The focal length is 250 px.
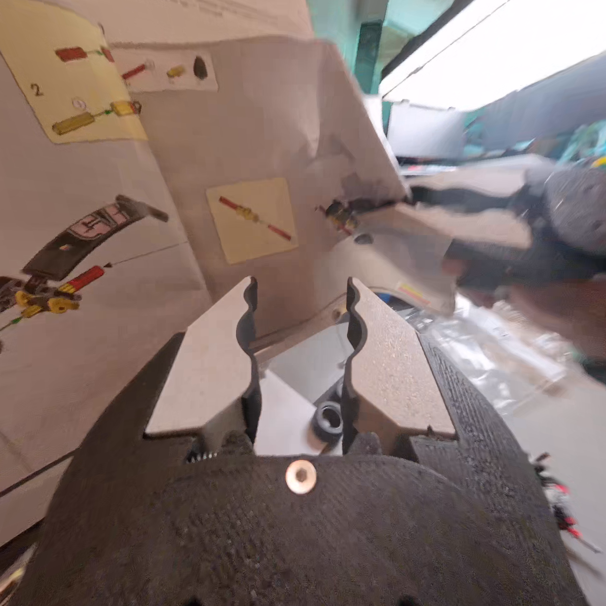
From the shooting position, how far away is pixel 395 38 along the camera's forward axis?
183.35 inches

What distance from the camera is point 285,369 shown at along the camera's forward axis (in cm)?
39.4

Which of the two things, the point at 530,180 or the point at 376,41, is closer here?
the point at 530,180

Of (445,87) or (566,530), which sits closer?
(566,530)

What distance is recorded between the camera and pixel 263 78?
0.18m

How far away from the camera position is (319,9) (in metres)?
3.92

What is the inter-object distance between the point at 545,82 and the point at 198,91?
1.600 ft

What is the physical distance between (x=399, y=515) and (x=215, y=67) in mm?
242

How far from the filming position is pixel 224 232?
7.01 inches

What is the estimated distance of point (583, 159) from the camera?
179.8 cm

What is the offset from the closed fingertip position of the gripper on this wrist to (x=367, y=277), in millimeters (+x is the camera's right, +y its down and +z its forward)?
(55, -7, 66)

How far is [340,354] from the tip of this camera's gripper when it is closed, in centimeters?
30.1

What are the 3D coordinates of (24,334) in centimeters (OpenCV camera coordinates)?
(-13.1, 1.5, 11.9)

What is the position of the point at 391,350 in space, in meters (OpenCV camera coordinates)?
(0.030, 0.016, 0.085)

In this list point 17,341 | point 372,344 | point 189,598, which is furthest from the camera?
point 17,341

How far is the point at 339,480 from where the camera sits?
5.0 centimetres

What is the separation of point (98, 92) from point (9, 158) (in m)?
0.05

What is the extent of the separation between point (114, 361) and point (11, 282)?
0.06m

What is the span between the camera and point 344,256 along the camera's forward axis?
8.83 inches

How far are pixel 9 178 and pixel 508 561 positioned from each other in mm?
194

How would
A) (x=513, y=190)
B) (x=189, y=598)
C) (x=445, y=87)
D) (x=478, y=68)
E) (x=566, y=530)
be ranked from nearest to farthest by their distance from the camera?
(x=189, y=598) < (x=513, y=190) < (x=566, y=530) < (x=478, y=68) < (x=445, y=87)

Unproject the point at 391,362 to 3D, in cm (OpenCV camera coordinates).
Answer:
(2.8, 1.9, 8.1)

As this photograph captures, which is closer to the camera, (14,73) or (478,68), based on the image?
(14,73)

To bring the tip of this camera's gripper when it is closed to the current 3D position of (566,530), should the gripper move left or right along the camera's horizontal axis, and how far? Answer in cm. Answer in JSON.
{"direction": "right", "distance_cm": 25.8}

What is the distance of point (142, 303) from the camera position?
0.471ft

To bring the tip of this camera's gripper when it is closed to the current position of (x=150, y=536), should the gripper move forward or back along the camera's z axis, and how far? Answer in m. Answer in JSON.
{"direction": "back", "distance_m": 0.110}

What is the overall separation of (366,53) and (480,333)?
654.5 cm
